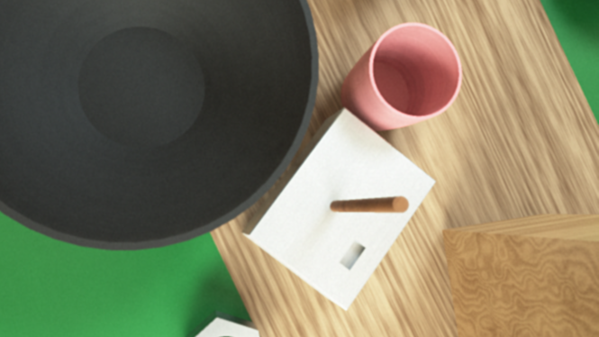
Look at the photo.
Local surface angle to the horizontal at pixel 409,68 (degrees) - 85°
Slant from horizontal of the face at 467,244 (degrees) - 90°
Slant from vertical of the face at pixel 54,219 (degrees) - 20°
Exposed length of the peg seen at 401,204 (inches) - 2.6 inches
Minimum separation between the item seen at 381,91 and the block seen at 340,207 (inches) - 0.2 inches
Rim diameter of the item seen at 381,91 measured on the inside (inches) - 1.5 inches
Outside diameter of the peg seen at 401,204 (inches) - 0.2 inches
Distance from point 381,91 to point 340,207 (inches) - 3.1 inches
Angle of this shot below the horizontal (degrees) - 77°
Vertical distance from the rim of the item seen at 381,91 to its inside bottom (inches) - 1.7 inches
